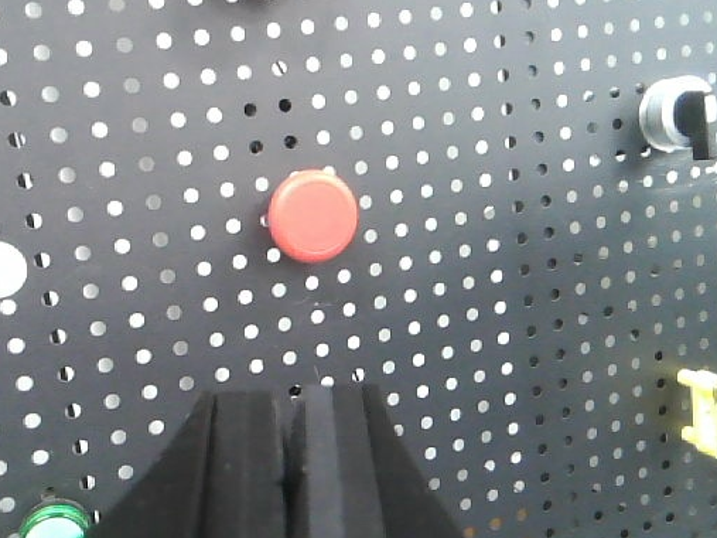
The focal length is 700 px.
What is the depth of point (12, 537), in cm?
28.1
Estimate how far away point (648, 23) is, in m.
0.35
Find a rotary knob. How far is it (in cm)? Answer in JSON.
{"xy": [676, 112], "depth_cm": 34.2}
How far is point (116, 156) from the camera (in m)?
0.28
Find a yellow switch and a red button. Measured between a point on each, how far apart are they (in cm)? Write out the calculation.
Yellow switch: at (716, 411), depth ~ 35.4 cm
Red button: at (314, 217), depth ~ 28.7 cm
Offset across the image ~ 22.6 cm
Depth offset = 35.4 - 28.7 = 6.7 cm
Straight-line distance = sqrt(offset across the image**2 + depth offset**2) = sqrt(22.6**2 + 6.7**2) = 23.6 cm
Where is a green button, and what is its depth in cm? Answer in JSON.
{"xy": [53, 535], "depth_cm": 27.6}
